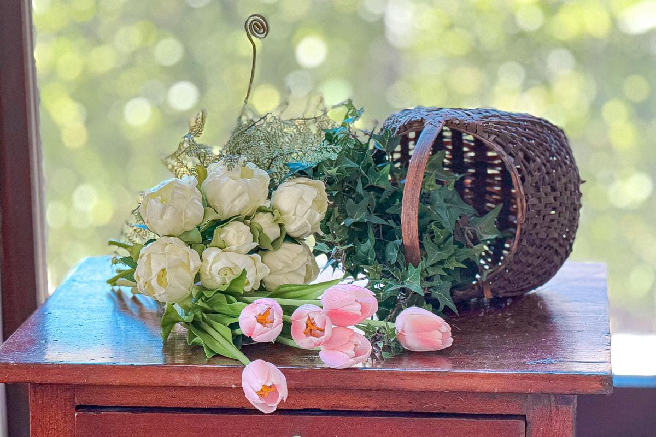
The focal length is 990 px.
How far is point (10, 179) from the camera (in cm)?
144.8
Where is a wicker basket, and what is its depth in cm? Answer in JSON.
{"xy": [495, 180], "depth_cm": 119.9}
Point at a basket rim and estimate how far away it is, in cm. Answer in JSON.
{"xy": [508, 167], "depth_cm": 106.6}
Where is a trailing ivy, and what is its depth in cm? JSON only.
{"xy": [379, 221], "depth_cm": 107.8}
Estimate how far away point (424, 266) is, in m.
1.040
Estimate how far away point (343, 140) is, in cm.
110.7
